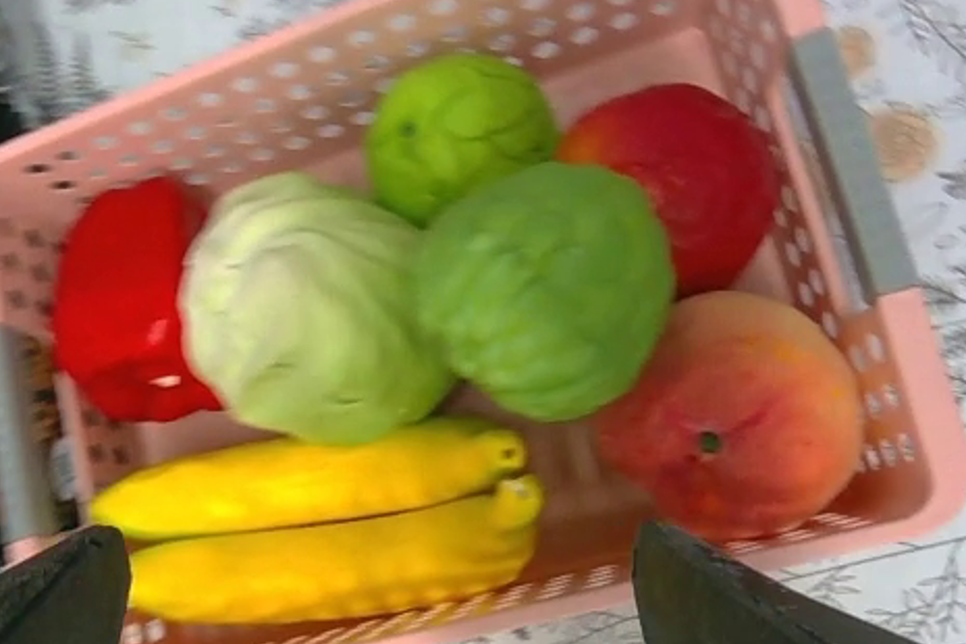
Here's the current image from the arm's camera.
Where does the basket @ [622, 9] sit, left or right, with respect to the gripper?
Right
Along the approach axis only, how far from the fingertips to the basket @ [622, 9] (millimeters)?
Around 245 mm
